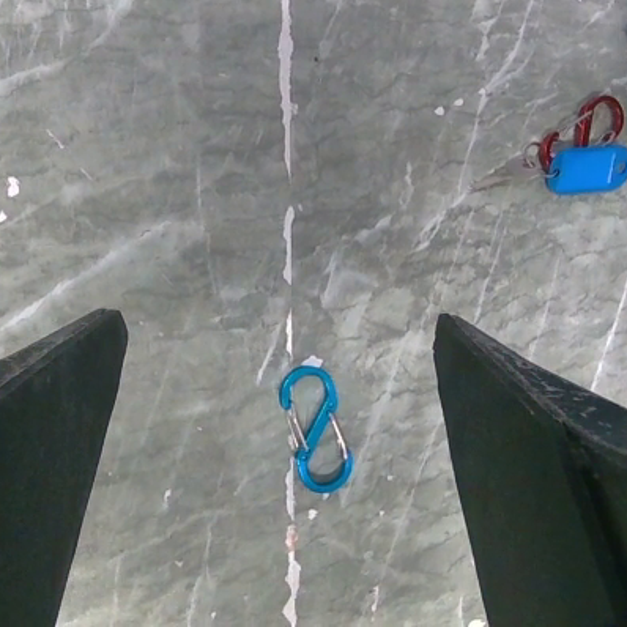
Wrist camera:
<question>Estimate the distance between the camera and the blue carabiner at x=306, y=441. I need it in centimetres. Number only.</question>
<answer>24.3</answer>
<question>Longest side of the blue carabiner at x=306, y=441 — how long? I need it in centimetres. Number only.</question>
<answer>5.2</answer>
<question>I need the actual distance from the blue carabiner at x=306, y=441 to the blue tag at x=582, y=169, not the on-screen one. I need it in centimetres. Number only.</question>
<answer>17.3</answer>
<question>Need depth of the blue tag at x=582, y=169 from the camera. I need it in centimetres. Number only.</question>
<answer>28.0</answer>
